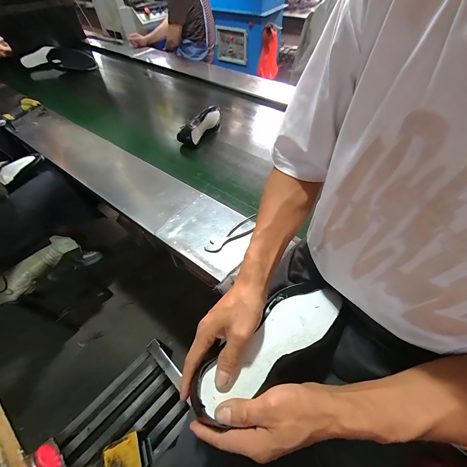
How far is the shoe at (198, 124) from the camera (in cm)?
104.3
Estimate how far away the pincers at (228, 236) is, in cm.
68.3
